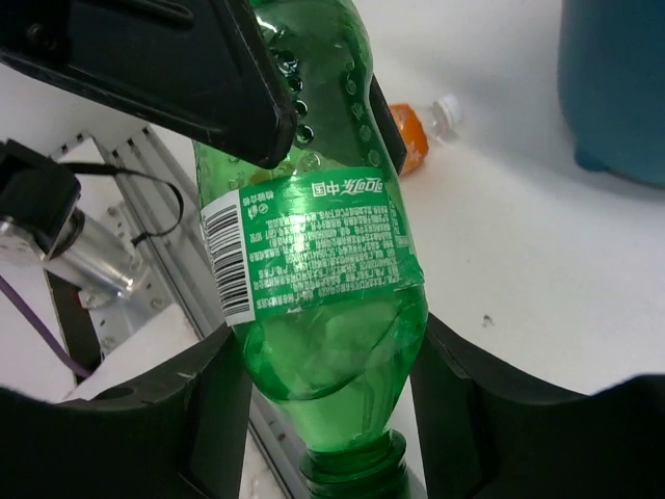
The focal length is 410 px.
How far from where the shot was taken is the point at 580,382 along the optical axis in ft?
0.886

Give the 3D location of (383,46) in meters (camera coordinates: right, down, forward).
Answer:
(0.061, -0.273, 0.539)

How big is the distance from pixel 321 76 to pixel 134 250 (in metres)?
0.411

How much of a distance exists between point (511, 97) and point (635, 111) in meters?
0.171

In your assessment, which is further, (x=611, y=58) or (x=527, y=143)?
(x=527, y=143)

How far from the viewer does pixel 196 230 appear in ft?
1.532

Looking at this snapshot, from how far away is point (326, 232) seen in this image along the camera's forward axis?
0.094m

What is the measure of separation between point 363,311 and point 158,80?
7.6 cm

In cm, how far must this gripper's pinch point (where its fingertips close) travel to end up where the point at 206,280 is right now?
30.6

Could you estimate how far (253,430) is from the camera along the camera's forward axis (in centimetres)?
32.0

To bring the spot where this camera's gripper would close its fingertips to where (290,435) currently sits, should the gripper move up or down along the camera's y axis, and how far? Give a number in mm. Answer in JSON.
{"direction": "down", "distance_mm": 117}

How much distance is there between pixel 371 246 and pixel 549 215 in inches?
11.71

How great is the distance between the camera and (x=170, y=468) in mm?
68

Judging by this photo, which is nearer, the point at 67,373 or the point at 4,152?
the point at 4,152

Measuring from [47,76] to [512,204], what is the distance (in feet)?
1.114

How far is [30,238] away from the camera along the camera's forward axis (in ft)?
1.115

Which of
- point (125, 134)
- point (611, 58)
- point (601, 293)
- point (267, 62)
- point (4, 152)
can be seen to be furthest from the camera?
point (125, 134)

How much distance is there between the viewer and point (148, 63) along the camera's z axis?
102 mm

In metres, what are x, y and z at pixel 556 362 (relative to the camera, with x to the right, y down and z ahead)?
(0.152, 0.076, 0.281)

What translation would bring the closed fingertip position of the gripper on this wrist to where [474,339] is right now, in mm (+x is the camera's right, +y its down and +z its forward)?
(105, 42, 158)

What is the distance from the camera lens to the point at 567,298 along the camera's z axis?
0.300 metres

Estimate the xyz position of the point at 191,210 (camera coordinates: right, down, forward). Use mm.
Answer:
(-175, -50, 488)

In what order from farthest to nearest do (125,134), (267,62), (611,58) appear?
(125,134), (611,58), (267,62)

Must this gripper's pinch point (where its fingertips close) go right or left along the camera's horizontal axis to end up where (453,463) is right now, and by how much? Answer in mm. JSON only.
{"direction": "right", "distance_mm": 27}

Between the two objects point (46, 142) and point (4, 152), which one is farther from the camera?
point (46, 142)

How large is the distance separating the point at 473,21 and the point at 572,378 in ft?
1.451

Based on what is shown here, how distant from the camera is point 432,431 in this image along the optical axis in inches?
4.16
